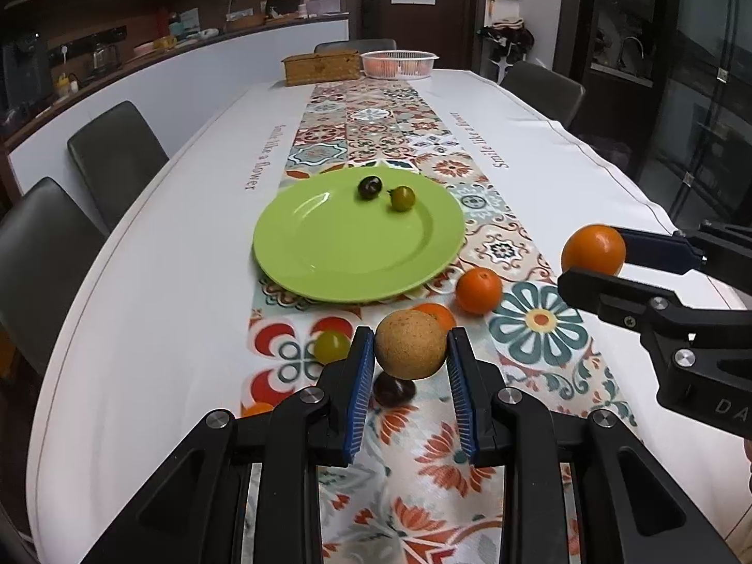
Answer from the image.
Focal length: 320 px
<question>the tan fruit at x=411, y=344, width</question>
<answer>2.6 centimeters</answer>
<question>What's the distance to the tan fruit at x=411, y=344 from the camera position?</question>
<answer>10.9 centimeters</answer>
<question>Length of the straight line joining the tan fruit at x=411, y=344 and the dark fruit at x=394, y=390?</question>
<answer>10.2 centimeters</answer>
